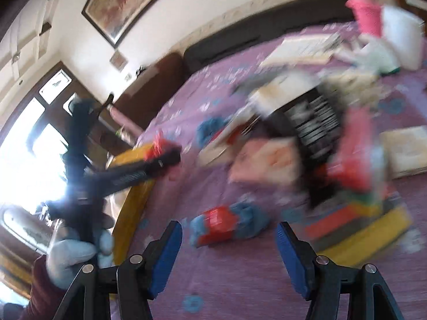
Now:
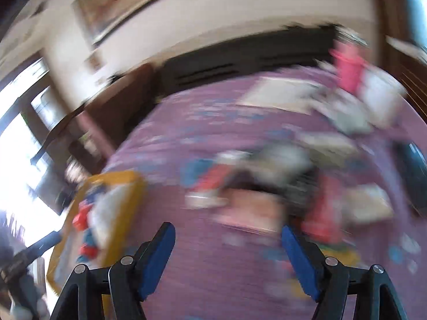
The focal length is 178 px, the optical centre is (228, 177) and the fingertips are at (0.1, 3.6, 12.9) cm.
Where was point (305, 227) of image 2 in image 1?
[329, 174]
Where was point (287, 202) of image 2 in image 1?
[304, 145]
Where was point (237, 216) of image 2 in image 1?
[251, 170]
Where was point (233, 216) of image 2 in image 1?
[247, 170]
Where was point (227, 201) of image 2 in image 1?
[241, 154]
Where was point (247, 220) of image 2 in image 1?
[262, 173]
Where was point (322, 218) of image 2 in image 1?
[348, 161]
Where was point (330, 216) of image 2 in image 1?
[359, 158]
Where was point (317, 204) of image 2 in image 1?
[341, 144]
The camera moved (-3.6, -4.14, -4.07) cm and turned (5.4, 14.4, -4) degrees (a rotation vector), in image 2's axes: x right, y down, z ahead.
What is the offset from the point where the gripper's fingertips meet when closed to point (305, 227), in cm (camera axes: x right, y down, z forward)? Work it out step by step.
Same point in image 1: (329, 174)
Lens distortion: too large to triangulate
Depth by eye ≈ 15.7 cm
Right of the camera ≈ 7.5 cm
Down from the camera ≈ 4.8 cm
Offset = (right, down, depth) − fingertips = (7.5, 4.8, 15.7) − (0.1, 3.6, 12.9) = (7.4, 1.2, 2.8) cm
Between the fingers? no
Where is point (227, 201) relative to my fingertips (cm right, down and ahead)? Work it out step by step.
Same point in image 1: (241, 154)
Lens distortion: small
With the camera's turn undone = (241, 154) rotated by (-5.4, -14.4, 4) degrees = (197, 170)
Disparity in y = 170 − 201 = -31 px
Pixels from centre = 170 − 177 = -7 px
Depth = (focal length × move down − pixels from centre × move ahead) ÷ disparity = (178 × (-4.14) − (-7) × (-4.07)) ÷ (-31) = (-736.92 − 28.49) ÷ (-31) = -765.41 ÷ (-31) = 24.7 cm
Right of the camera = (x − centre x) × depth ÷ focal length = (227 − 228) × 24.7 ÷ 178 = -0.1 cm
Down from the camera = (y − centre y) × depth ÷ focal length = (201 − 177) × 24.7 ÷ 178 = 3.3 cm
Offset = (right, down, depth) − fingertips = (-0.1, 3.3, 24.7) − (0.1, 3.6, 12.9) = (-0.2, -0.3, 11.8) cm
Between the fingers? no
